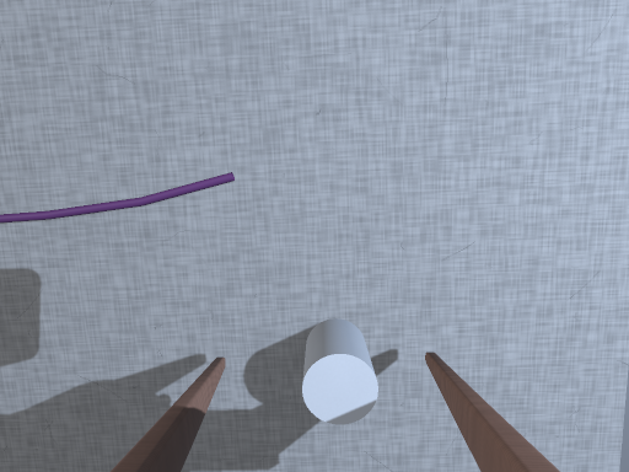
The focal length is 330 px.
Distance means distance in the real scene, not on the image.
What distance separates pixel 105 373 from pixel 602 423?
233 millimetres

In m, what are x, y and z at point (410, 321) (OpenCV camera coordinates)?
(0.043, 0.038, 0.150)

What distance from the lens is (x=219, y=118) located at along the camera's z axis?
0.458ft

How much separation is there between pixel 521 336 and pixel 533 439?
52mm

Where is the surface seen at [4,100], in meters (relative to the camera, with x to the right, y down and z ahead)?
(-0.131, -0.057, 0.140)

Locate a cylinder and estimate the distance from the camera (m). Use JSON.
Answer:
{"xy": [338, 373], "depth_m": 0.118}

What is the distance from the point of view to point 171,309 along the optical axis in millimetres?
151

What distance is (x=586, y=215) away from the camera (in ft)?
0.467

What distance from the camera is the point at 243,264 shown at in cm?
14.7

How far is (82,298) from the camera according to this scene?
151 millimetres

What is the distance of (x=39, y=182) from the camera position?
5.68 inches

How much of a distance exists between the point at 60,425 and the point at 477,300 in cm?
20.4

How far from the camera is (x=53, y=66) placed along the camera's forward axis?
5.43 inches

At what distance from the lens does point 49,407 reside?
0.158 m

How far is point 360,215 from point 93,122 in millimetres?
120
